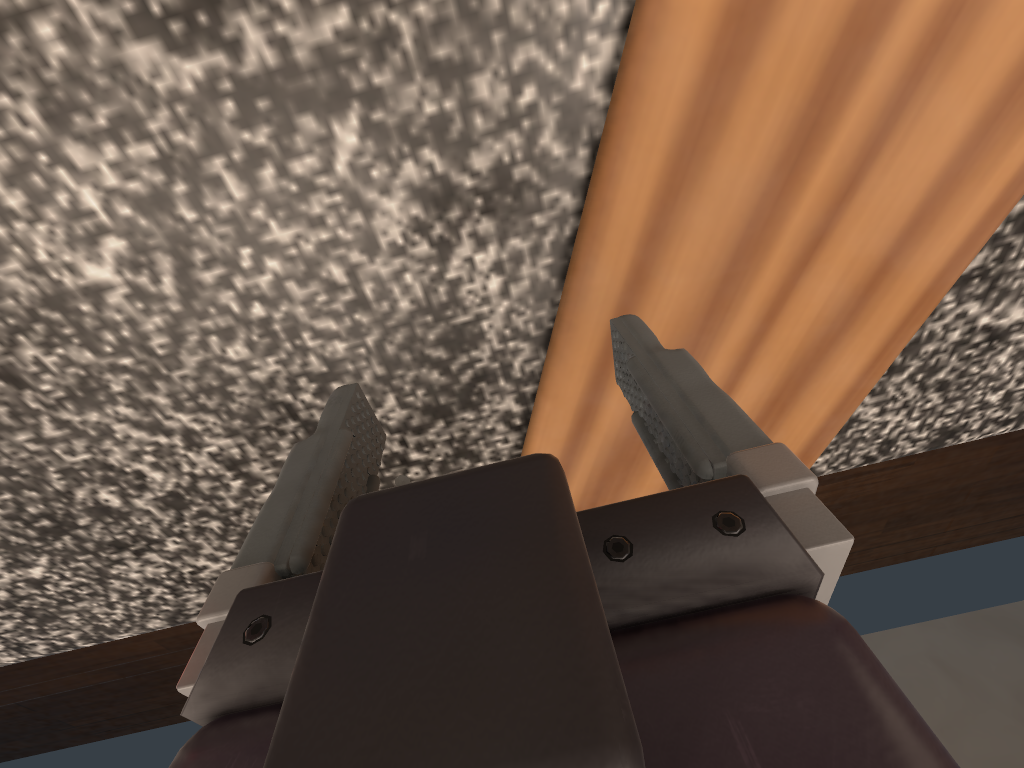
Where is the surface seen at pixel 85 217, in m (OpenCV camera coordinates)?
(-0.205, -0.080, 0.197)

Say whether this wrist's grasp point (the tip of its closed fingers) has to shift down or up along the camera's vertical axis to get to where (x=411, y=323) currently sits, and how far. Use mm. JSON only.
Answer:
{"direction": "up", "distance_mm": 35}

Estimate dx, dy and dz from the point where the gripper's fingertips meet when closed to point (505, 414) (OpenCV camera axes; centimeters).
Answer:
(0.3, 2.3, 13.1)

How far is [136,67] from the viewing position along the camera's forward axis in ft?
0.55

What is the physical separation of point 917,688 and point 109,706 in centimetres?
477.4

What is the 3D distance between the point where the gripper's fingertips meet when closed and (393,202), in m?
0.12

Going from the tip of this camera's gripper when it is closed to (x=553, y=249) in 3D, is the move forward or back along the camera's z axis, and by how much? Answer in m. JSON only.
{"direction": "forward", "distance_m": 0.070}

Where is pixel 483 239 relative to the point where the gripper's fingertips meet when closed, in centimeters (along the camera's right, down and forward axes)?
(-0.7, -7.7, 6.3)

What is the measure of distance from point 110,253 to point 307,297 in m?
0.09

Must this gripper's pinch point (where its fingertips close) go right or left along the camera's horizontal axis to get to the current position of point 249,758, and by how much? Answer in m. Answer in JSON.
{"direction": "left", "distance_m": 0.026}

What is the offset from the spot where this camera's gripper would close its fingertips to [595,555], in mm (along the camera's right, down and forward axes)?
(21, 29, -93)

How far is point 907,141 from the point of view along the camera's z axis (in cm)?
19.9

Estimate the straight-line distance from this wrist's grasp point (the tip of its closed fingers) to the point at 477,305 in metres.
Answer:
0.10

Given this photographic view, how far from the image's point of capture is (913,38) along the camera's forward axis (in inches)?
6.92

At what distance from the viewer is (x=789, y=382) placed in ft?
0.91

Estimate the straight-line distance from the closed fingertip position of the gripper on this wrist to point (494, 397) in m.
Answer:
0.12

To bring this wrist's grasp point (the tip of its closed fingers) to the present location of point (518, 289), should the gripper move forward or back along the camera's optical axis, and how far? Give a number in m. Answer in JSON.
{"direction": "forward", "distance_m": 0.081}

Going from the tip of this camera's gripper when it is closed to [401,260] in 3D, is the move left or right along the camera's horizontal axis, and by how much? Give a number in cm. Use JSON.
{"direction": "left", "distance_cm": 5.2}

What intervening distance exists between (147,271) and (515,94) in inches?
8.13

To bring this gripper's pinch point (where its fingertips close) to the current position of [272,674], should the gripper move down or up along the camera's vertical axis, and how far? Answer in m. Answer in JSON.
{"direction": "down", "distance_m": 0.045}
